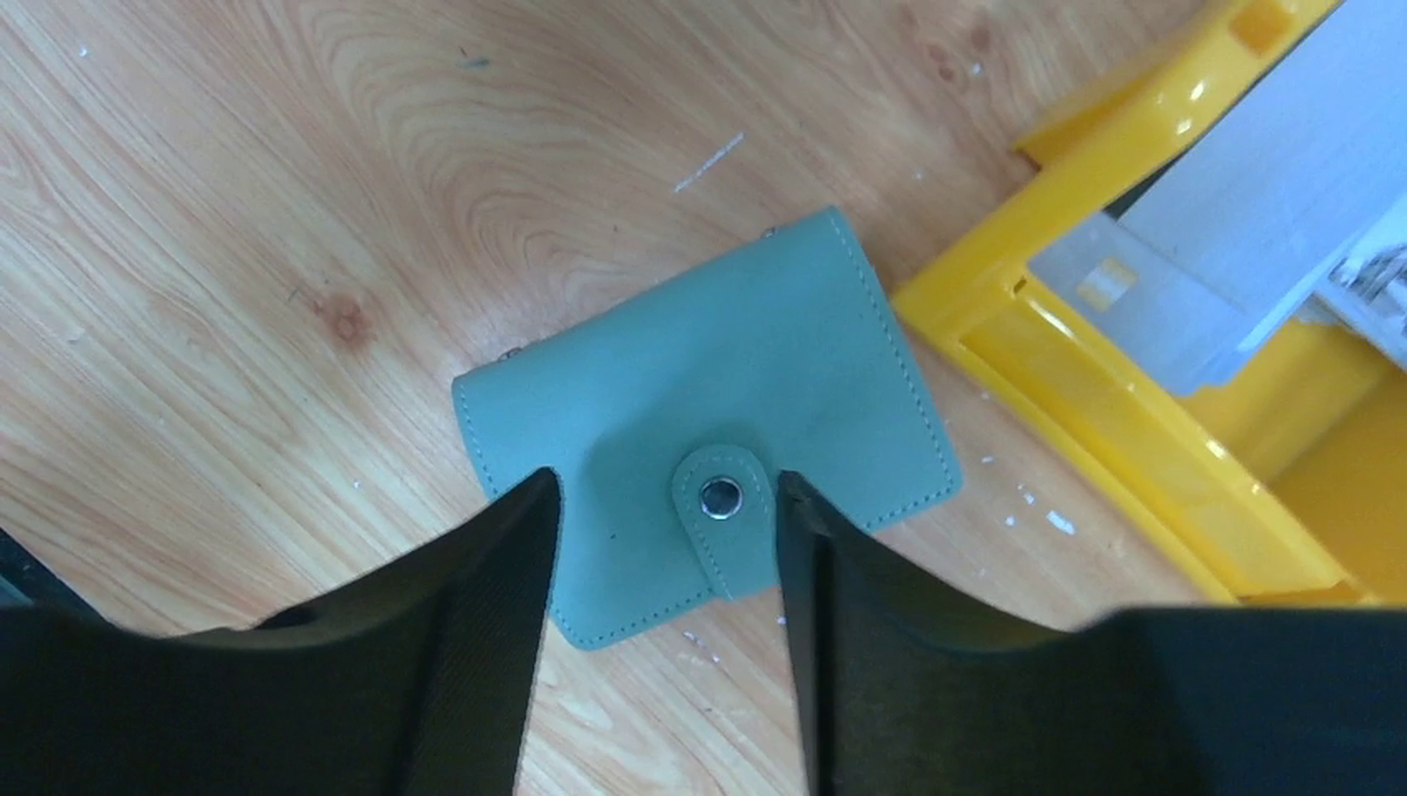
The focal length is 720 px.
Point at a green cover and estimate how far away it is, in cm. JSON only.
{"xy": [745, 377], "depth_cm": 15.8}
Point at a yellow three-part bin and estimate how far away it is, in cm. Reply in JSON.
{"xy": [1160, 448], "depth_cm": 14.4}
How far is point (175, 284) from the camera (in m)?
0.189
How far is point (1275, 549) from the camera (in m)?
0.143
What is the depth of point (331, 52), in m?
0.179
